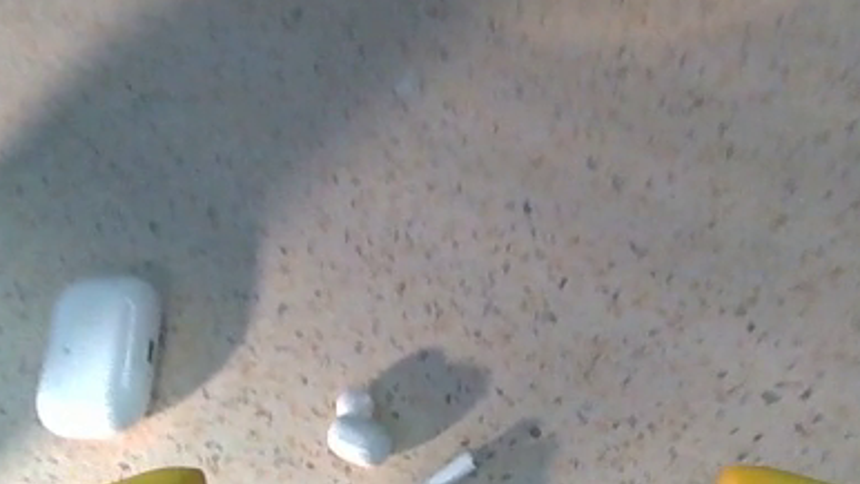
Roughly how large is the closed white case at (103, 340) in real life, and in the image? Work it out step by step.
Real size ~ 6.0 cm
Endpoints: (85, 439), (116, 274)
Apparent size = sqrt((116 - 85)**2 + (439 - 274)**2) = 168 px
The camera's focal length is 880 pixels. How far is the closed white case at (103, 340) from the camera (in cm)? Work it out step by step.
Distance from the camera = focal length * real size / apparent size = 880 * 6.0 / 168 = 31.4 cm
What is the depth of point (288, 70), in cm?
35.7
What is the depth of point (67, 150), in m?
0.384
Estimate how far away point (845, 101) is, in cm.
27.5
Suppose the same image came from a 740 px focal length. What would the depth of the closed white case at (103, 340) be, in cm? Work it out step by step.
Distance from the camera = focal length * real size / apparent size = 740 * 6.0 / 168 = 26.4 cm
